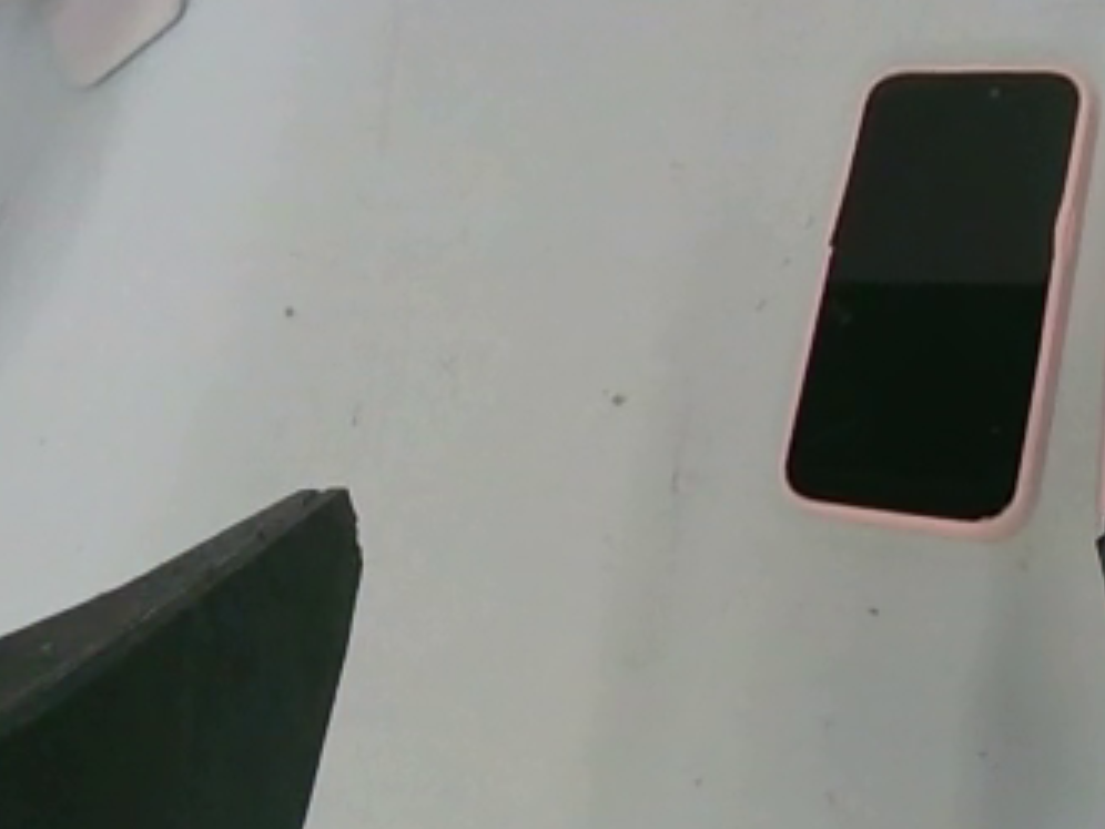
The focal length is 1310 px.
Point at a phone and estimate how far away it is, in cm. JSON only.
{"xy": [926, 394], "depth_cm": 38.2}
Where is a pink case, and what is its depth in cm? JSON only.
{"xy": [1013, 514], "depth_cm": 36.2}
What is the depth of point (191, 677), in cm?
10.6
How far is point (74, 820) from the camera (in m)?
0.09
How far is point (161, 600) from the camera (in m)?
0.11
